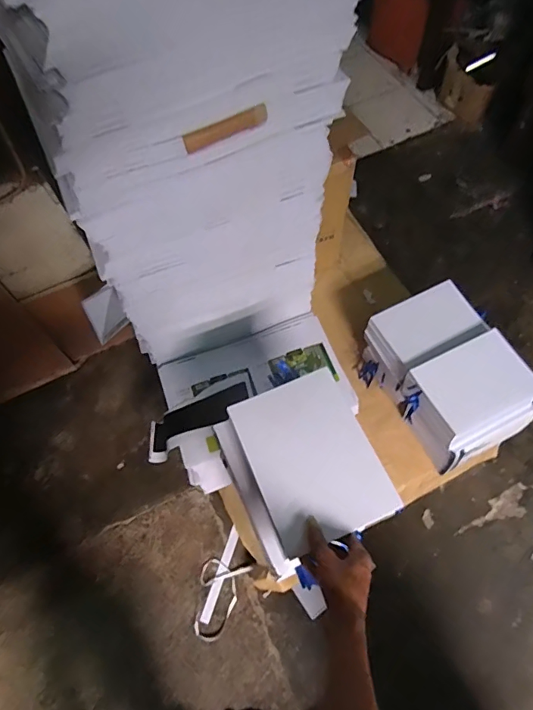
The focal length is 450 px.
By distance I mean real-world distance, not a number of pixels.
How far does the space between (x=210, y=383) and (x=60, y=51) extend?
27.80 inches

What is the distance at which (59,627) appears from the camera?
1.146 m

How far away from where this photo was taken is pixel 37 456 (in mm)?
1339

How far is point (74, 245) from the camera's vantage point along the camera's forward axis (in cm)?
113.5

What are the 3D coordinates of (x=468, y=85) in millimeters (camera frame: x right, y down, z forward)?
(828, -1104, 1854)

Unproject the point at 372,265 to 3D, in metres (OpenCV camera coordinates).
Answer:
(0.329, -0.279, 1.407)

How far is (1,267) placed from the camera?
1.077m

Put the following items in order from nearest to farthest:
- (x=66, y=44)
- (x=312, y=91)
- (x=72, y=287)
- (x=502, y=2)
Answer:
(x=66, y=44), (x=312, y=91), (x=72, y=287), (x=502, y=2)

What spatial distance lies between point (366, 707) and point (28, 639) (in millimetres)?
1110

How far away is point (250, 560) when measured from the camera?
118.1 centimetres

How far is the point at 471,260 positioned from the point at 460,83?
85.3 centimetres

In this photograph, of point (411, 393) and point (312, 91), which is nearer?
point (312, 91)

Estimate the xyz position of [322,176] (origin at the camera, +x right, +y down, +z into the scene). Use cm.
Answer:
(9.4, -29.6, 75.1)

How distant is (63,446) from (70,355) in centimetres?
27.8

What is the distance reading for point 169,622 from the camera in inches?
44.38

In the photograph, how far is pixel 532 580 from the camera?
113.2cm

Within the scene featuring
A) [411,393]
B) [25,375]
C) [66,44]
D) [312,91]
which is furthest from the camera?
[25,375]

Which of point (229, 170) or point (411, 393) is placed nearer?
point (229, 170)

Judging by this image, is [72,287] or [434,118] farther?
[434,118]

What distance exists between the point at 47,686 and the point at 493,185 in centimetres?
213.1

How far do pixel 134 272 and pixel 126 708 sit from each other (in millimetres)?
1011

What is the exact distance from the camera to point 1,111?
843 mm

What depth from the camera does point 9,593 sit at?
3.939 feet
